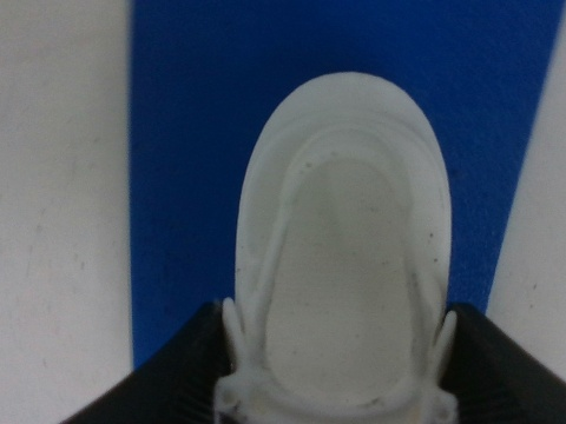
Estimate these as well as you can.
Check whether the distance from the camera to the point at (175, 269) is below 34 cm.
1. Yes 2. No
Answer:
1
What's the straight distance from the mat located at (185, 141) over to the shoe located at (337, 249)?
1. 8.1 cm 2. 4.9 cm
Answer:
2
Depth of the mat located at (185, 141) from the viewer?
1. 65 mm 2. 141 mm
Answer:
2
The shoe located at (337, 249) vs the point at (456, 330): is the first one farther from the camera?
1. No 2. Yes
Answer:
2
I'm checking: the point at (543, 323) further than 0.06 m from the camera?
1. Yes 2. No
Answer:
1
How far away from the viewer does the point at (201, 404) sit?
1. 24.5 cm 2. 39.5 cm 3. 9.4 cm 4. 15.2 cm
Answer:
3
